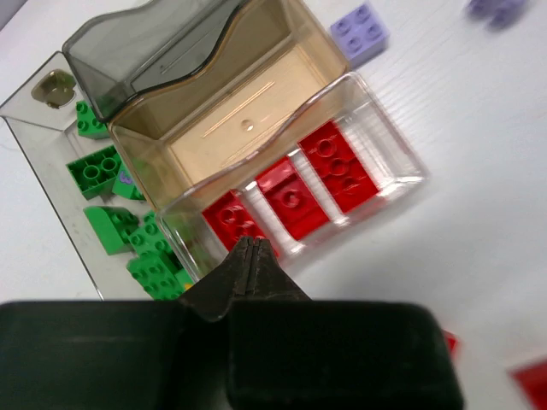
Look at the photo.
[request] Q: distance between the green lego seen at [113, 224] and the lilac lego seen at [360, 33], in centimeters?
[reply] It comes to 24.7 cm.
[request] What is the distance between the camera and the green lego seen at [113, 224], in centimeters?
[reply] It's roughly 28.2 cm from the lens.
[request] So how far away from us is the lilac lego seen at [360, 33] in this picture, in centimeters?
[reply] Roughly 24.5 cm from the viewpoint.
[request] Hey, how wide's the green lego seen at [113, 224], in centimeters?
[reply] About 3.6 cm across.
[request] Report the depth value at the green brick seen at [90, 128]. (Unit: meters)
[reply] Maybe 0.303 m.
